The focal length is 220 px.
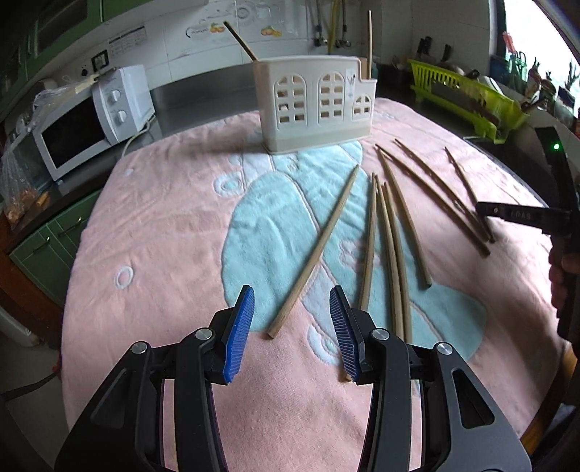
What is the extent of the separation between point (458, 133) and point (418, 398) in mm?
673

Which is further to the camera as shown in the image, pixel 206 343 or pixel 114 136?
pixel 114 136

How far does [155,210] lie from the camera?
246mm

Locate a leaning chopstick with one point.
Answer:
(239, 38)

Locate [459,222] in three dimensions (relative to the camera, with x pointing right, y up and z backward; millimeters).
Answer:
(198, 15, -211)

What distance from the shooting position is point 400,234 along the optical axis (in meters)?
0.20

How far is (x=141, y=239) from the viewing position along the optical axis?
0.702 feet

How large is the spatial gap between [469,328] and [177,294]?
0.25m

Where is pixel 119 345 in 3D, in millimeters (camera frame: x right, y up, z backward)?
(-150, -96, -132)

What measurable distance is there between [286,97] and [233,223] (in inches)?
7.24

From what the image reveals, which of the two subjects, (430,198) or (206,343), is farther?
(430,198)

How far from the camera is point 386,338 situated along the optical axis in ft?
0.23

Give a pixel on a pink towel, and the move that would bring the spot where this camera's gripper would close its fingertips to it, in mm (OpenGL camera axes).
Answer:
(145, 254), offset (-154, 14, -68)

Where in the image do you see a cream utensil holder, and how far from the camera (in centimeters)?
(315, 105), 27.9 centimeters

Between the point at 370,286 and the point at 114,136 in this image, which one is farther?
the point at 114,136

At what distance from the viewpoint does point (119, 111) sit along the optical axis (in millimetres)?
444

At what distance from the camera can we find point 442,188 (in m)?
0.25

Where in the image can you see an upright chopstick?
(370, 44)

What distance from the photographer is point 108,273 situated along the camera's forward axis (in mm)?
183

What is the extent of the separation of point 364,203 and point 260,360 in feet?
0.61

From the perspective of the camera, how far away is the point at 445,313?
0.15 m

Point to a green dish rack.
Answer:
(468, 94)
